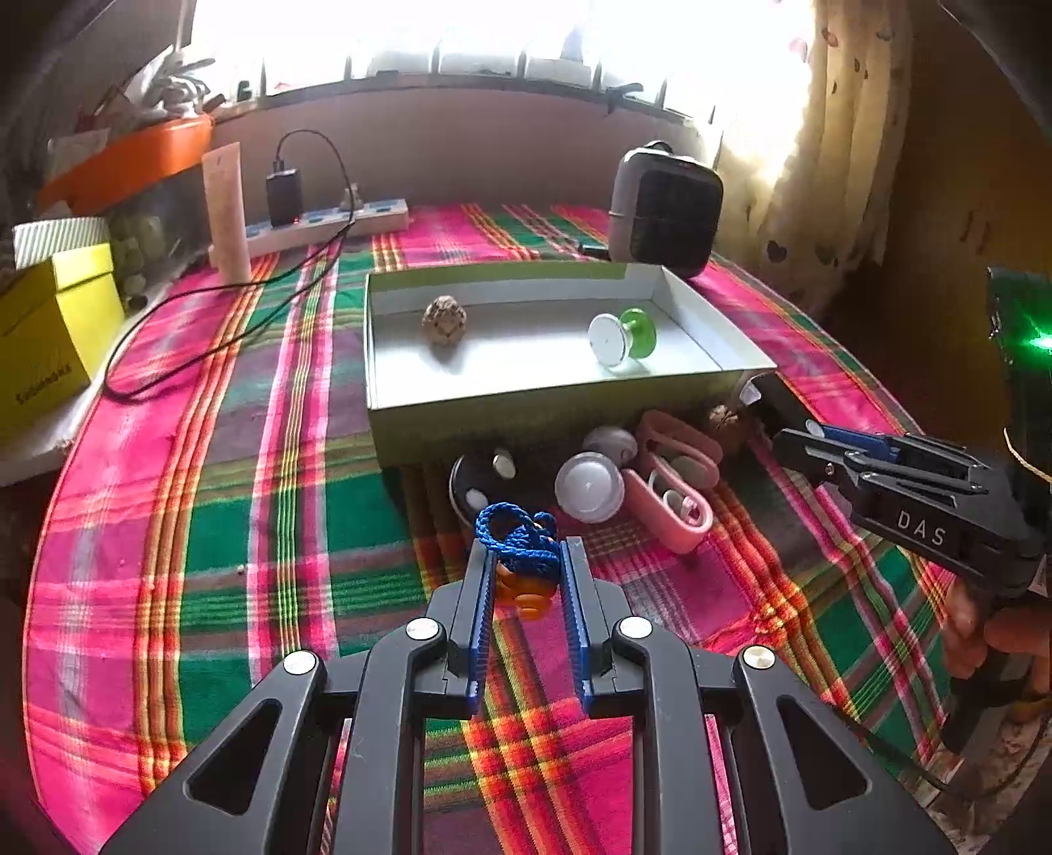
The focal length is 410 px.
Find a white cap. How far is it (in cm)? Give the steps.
Pixel: (590, 485)
Endpoints: (559, 470), (620, 504)
Span in pixels = sqrt((620 - 559)^2 + (504 - 470)^2) = 70 px
Actual span ≈ 2.9 cm
Distance from the camera = focal length * actual span / span in pixels = 410 * 2.9 / 70 = 17.0 cm
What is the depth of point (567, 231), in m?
0.465
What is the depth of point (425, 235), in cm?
40.4
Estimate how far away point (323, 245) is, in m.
0.374
